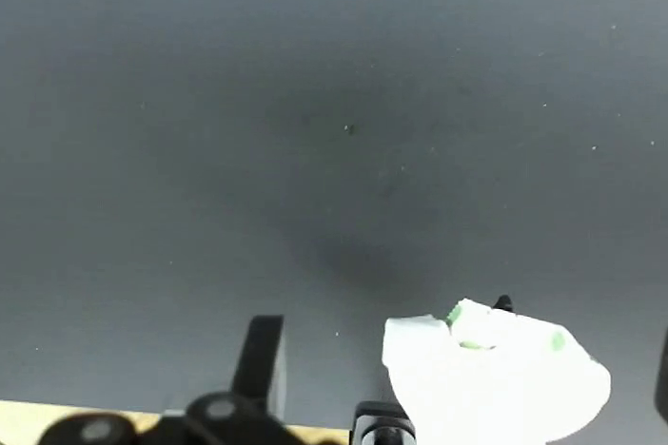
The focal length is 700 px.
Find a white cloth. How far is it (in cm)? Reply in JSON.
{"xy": [499, 383], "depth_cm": 36.9}
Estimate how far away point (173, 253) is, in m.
0.62
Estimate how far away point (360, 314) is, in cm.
65.7
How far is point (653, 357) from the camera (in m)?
0.68
